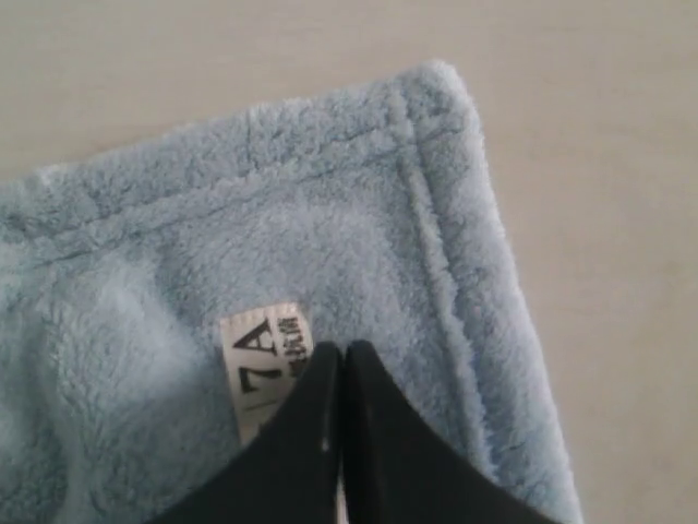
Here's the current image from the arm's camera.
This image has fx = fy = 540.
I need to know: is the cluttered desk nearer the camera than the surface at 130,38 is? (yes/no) Cluttered desk not found
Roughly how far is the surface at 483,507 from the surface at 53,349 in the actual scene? 10.4cm
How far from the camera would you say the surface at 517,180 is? 14.0cm
